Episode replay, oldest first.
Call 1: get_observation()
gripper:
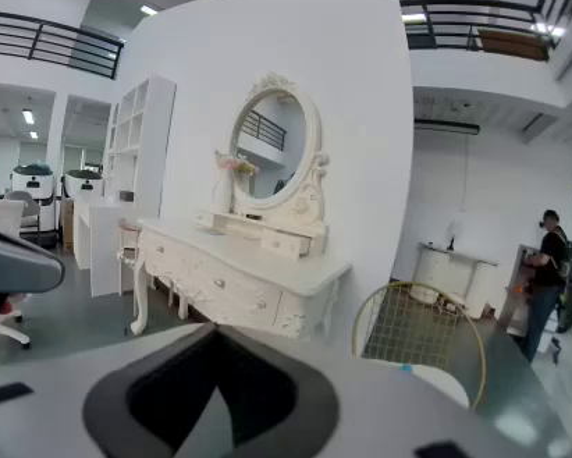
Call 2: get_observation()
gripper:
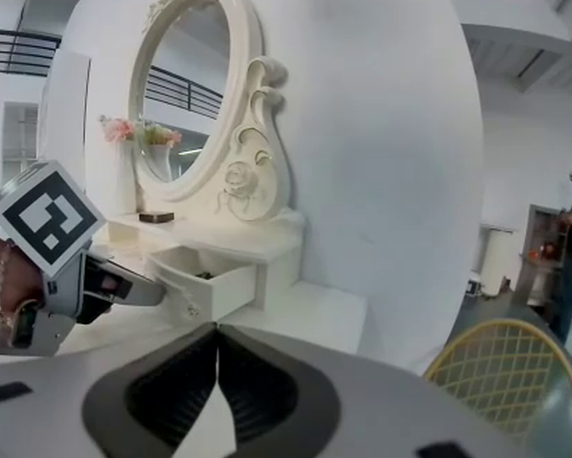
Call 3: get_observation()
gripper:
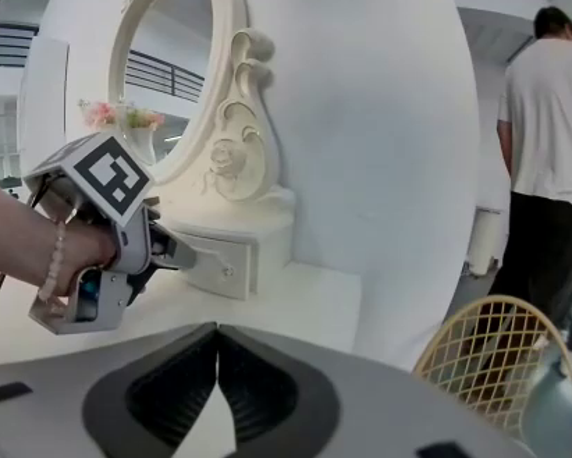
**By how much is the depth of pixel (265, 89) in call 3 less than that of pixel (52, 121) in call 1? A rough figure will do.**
131cm.

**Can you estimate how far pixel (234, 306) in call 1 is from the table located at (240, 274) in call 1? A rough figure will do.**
11cm.

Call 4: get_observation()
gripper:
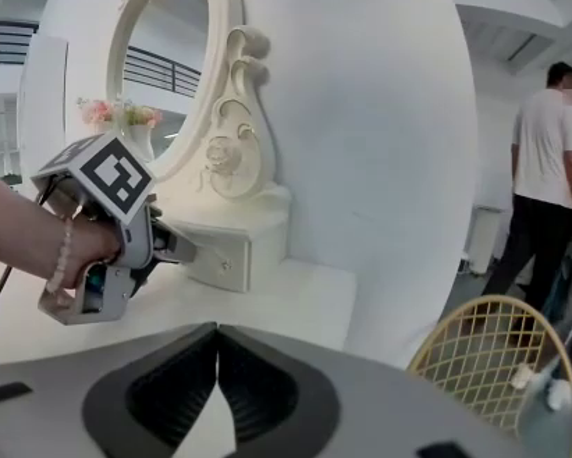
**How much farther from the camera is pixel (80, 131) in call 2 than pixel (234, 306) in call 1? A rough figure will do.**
21cm.

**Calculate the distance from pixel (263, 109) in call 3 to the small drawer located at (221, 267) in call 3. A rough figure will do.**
29cm.

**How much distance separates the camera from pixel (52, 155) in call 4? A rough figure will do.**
69cm.

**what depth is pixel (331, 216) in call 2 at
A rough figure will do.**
37cm.

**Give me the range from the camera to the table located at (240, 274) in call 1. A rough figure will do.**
59cm.

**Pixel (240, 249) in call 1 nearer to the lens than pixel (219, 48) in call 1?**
Yes.

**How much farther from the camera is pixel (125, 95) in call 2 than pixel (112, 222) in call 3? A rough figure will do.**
39cm.

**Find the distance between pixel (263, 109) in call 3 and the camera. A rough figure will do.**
35cm.

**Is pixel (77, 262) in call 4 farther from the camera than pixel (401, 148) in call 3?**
No.

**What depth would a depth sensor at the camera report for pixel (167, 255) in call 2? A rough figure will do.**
29cm.

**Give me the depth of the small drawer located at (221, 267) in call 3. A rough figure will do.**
25cm.

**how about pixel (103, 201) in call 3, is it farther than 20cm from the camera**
No.

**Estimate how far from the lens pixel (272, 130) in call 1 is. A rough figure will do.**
104cm.

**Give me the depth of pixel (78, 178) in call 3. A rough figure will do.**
9cm.

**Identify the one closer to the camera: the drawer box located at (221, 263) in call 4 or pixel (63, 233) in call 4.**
Pixel (63, 233) in call 4.

